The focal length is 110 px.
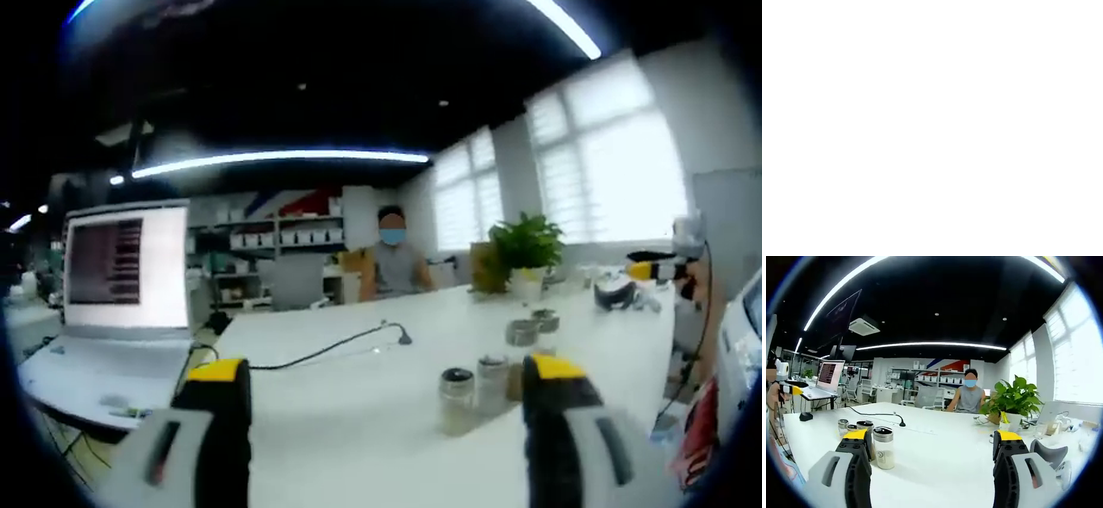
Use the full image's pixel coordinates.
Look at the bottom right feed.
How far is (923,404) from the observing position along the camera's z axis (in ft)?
6.721

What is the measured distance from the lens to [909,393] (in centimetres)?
533.4

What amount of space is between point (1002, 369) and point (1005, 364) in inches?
16.30

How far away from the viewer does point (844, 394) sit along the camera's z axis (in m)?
2.340

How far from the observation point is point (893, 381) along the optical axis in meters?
5.145

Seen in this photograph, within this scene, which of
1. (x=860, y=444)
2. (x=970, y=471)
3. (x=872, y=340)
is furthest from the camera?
(x=872, y=340)

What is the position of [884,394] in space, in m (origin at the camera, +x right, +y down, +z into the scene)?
(-1.624, 0.426, 3.419)

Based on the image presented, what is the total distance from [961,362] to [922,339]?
240.0 cm

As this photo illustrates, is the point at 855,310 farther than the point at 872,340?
No

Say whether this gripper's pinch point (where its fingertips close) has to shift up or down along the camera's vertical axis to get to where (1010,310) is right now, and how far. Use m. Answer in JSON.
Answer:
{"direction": "up", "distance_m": 1.706}

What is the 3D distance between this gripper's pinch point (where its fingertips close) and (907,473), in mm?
234

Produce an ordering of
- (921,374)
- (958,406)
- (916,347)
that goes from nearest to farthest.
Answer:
(958,406) < (916,347) < (921,374)

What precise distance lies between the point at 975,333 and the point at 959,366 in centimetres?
242.8

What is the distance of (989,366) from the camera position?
5.054 m

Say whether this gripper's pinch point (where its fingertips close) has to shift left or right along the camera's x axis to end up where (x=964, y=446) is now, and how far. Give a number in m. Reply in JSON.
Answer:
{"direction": "right", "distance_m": 0.122}

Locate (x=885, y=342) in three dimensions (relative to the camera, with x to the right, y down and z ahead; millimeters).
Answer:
(-2003, -1647, 4077)

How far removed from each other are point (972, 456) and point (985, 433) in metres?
0.280

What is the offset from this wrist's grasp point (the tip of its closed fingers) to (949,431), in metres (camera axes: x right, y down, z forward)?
(0.076, 0.232, 0.458)

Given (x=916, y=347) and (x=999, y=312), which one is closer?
(x=999, y=312)

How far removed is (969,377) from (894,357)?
15.460 feet

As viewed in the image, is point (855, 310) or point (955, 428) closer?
point (955, 428)

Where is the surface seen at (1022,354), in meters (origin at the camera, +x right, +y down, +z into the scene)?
(2.746, -0.856, 2.536)

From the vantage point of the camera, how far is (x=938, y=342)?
12.317 ft

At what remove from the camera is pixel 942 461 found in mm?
296

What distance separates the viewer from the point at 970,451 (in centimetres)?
36.3

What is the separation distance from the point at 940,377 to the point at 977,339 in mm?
2611

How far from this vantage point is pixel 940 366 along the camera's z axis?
18.313 ft
